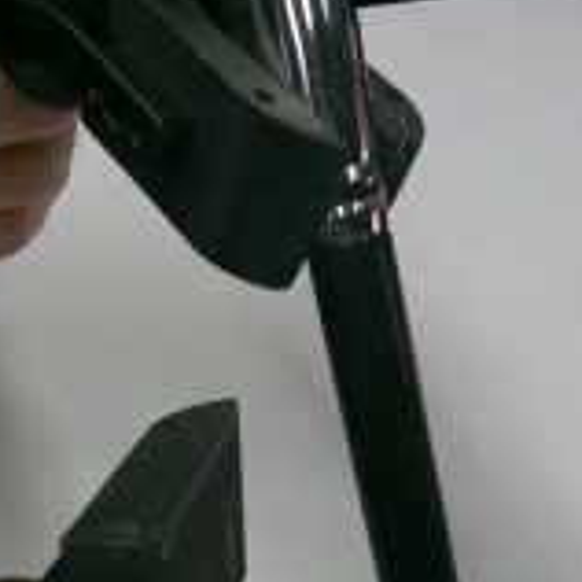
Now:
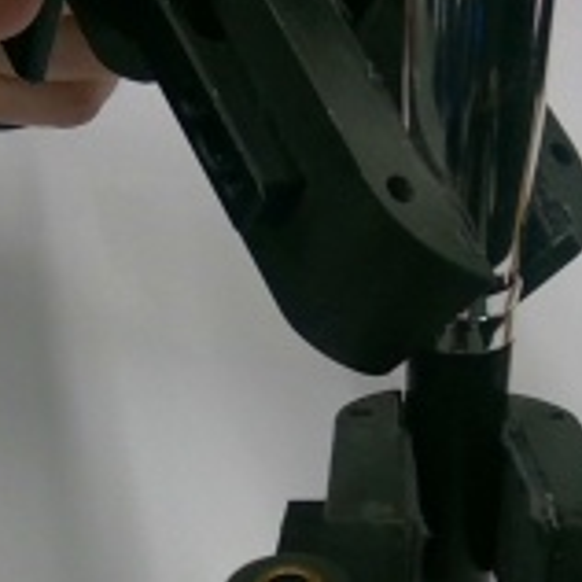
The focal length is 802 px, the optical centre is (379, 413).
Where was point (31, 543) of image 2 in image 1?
out of view
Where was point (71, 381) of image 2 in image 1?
[19, 497]
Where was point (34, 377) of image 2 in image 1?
out of view
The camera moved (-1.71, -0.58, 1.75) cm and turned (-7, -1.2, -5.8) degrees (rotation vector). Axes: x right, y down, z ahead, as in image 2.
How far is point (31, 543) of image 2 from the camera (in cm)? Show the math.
Match in image 1: out of view, so can't triangulate
Depth by eye: about 19.1 cm
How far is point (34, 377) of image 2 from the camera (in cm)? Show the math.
Match in image 1: out of view, so can't triangulate
Depth by eye: about 22.0 cm
